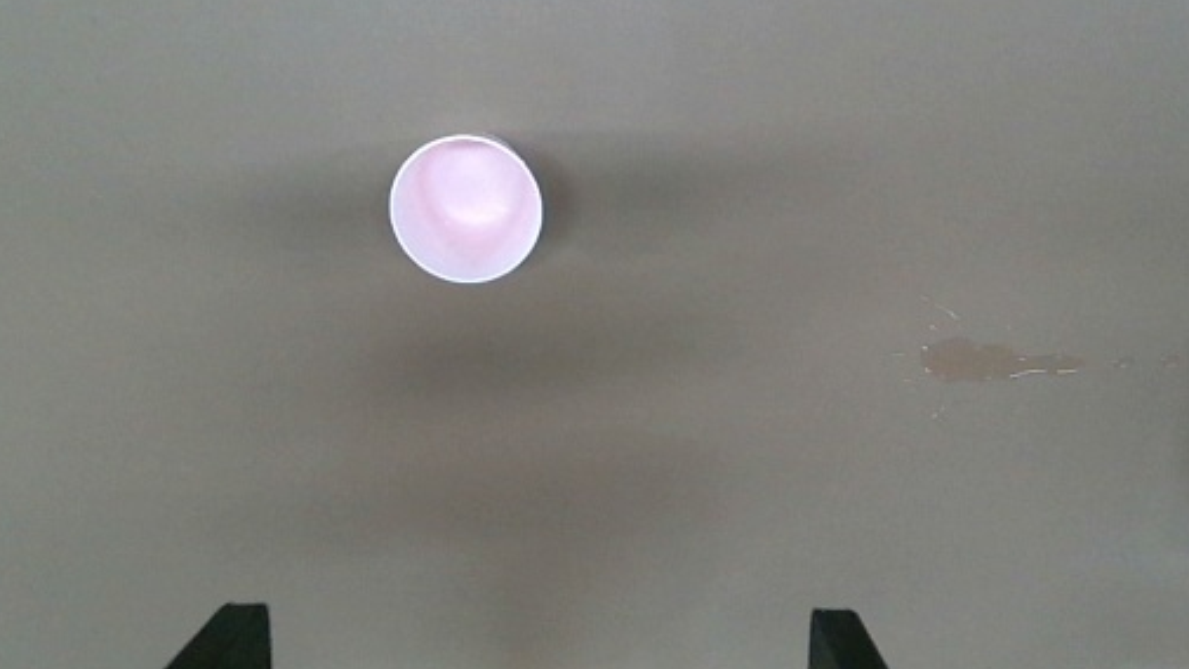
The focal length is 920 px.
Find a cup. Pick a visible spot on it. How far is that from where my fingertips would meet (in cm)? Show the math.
Where the fingertips would meet: at (545, 628), depth ≈ 16.4 cm
Cup: at (469, 208), depth ≈ 53.7 cm
Forward = object depth − fingertip depth = 53.7 − 16.4 = 37.3 cm
Right of the fingertips ≈ -6.8 cm
Down from the fingertips ≈ -10.6 cm
Distance = √(forward² + right² + down²) = √(37.3² + (-6.8)² + (-10.6)²) = 39.4 cm
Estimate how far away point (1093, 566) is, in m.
0.664
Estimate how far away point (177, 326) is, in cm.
55.1
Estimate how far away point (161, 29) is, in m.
0.498
